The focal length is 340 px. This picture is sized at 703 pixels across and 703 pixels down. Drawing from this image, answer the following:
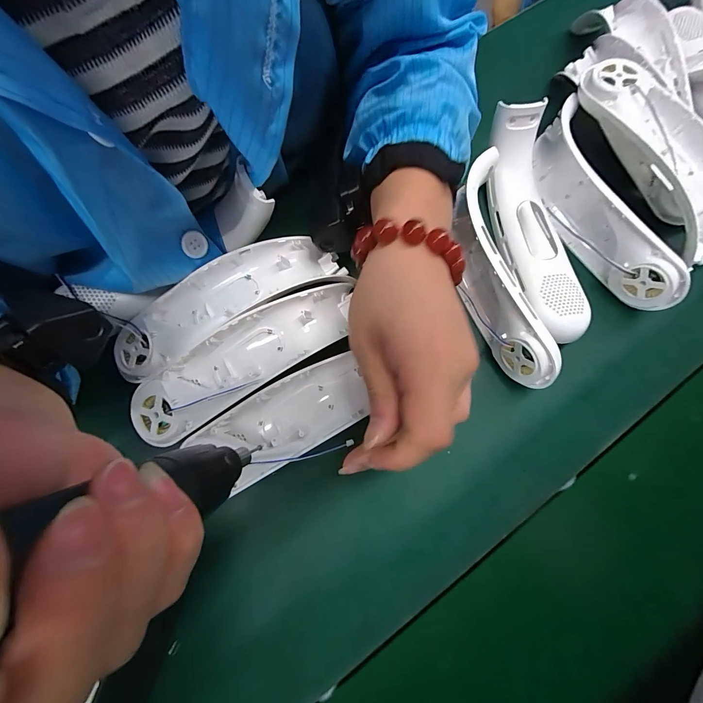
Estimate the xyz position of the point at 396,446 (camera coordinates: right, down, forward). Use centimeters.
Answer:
(2.3, 4.8, 17.1)

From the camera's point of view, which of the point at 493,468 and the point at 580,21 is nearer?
the point at 493,468

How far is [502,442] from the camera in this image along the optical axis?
27.8cm

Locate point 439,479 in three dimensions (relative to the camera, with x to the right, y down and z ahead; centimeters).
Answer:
(7.0, 10.2, 27.1)

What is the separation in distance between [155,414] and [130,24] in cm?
21.7

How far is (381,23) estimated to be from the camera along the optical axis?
8.57 inches

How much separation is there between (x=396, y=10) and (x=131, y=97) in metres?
0.169

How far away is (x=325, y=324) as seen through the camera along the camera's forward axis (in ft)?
0.882

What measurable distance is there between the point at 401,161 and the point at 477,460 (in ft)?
0.755

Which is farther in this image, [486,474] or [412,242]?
[486,474]

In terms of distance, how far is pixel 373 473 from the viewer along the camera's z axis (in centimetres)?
27.9

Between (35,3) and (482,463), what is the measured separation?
13.90 inches

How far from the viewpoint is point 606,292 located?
1.006 ft

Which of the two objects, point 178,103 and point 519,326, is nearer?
point 178,103

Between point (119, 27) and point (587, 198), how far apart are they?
336 mm

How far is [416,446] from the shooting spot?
0.530 ft

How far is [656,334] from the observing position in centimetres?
29.3

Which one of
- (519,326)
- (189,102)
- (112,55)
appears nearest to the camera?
(112,55)

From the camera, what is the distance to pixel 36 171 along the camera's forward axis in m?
0.162

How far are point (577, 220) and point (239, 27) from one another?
0.998ft

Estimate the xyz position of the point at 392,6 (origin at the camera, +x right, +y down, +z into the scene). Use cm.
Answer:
(2.5, -21.3, 20.9)

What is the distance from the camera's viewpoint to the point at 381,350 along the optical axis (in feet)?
0.592

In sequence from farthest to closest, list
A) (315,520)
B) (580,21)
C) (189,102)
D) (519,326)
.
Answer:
(580,21)
(315,520)
(519,326)
(189,102)
